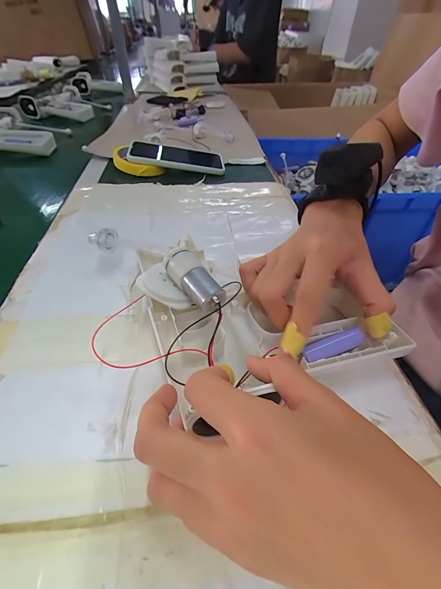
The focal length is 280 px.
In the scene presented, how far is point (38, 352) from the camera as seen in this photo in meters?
0.222

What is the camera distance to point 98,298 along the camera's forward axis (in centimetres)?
27.0

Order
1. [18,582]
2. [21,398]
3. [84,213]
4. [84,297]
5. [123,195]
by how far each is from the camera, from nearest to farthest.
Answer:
[18,582]
[21,398]
[84,297]
[84,213]
[123,195]

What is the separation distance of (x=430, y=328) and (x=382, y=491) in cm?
26.4

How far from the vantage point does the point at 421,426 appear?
0.193 m

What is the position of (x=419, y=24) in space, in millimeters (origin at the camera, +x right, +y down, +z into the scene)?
(701, -947, 990)

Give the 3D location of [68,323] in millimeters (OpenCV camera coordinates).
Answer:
(-131, 25, 243)

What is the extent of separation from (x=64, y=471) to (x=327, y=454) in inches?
5.98

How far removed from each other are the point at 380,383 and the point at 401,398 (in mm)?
16

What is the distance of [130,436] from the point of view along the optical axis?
18.5 cm

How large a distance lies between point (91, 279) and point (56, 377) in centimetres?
11.3

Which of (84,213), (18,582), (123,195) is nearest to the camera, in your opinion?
(18,582)

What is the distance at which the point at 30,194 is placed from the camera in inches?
30.39

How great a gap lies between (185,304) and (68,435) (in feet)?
0.382

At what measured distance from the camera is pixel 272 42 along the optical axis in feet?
4.313

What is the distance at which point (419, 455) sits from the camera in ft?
0.593

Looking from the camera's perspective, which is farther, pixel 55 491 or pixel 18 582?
pixel 55 491

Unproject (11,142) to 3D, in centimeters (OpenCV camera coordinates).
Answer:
(-45.4, -32.9, 61.1)

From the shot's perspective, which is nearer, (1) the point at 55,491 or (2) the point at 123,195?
(1) the point at 55,491

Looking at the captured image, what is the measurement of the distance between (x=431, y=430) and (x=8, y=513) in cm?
26.3

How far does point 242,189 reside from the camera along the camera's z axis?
466mm

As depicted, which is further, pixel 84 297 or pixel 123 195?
pixel 123 195

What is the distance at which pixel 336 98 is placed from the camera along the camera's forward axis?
1.220 metres
